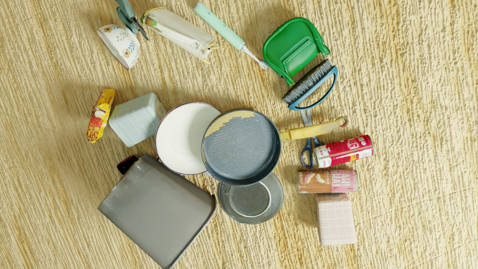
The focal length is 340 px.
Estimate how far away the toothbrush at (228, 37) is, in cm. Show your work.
Edges: (195, 5), (266, 69)
Real size parallel to the image plane ≈ 22.7 cm
Size in the image = √((266 − 195)² + (69 − 5)²) = 96 px
Distance = focal length × real size ÷ size in the image = 340 × 22.7 ÷ 96 = 80.4 cm
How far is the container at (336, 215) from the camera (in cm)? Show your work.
Edges: (336, 193), (336, 244)
Real size parallel to the image plane ≈ 13.0 cm
Size in the image = 244 − 193 = 51 px
Distance = focal length × real size ÷ size in the image = 340 × 13.0 ÷ 51 = 86.7 cm
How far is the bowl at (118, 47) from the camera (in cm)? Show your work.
Edges: (104, 25), (134, 65)
Real size parallel to the image plane ≈ 12.0 cm
Size in the image = √((134 − 104)² + (65 − 25)²) = 50 px
Distance = focal length × real size ÷ size in the image = 340 × 12.0 ÷ 50 = 81.6 cm
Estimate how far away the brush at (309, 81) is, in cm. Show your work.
Edges: (289, 108), (336, 66)
Real size parallel to the image plane ≈ 14.7 cm
Size in the image = √((336 − 289)² + (108 − 66)²) = 63 px
Distance = focal length × real size ÷ size in the image = 340 × 14.7 ÷ 63 = 79.3 cm
